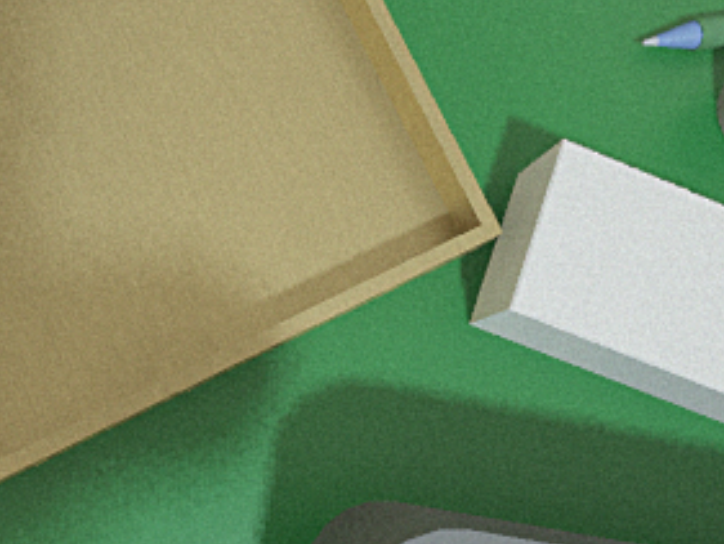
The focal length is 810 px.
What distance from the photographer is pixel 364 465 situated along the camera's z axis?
23.6 centimetres

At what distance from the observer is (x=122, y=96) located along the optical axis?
0.239 m

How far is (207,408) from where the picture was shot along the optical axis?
0.230 m

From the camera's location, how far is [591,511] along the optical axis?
24.7 cm

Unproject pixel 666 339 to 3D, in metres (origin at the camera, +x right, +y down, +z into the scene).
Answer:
(0.082, 0.019, 0.225)

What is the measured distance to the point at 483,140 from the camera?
26.3 cm

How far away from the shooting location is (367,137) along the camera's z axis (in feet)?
0.827

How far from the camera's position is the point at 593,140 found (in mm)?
271

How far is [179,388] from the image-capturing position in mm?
210
